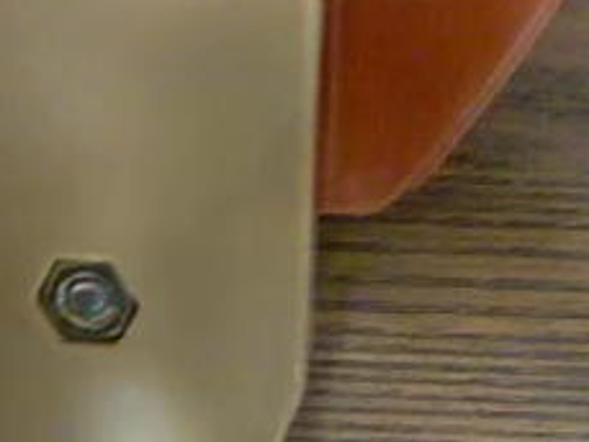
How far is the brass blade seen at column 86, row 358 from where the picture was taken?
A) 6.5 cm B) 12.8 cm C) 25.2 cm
A)
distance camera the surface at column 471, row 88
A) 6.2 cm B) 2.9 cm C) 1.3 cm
A)
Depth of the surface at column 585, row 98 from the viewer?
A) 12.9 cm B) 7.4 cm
B)
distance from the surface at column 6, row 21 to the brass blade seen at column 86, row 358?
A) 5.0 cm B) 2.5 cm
B)
